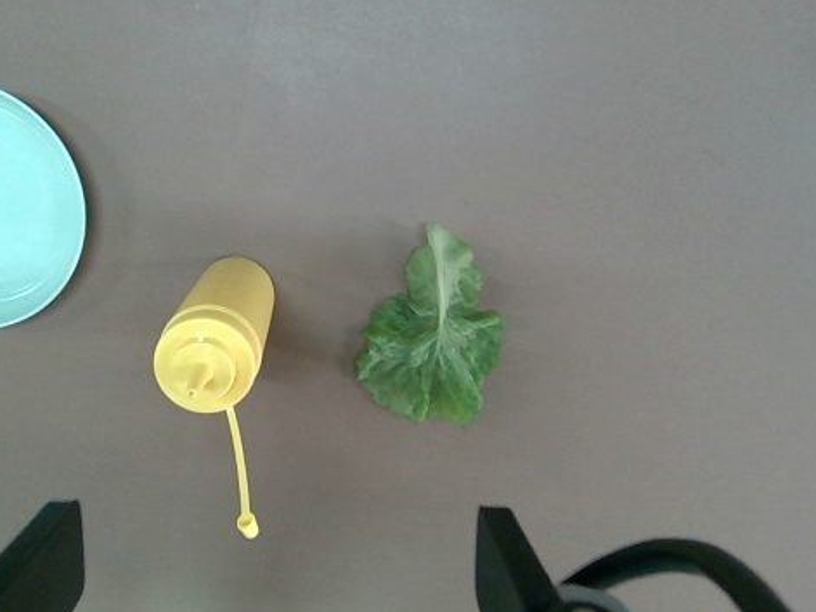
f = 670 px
Which side of the image, right or left, is nearer to the yellow squeeze bottle at (208, 352)?
left
If the gripper moves left in the camera's view, relative to the green lettuce leaf is it heading toward it or away from it?
away from it
Two claims: the yellow squeeze bottle at (208, 352) is to the left of the green lettuce leaf, or the yellow squeeze bottle at (208, 352) is to the right of the green lettuce leaf, from the camera's view. Which direction appears in the false claim: right or left?
right
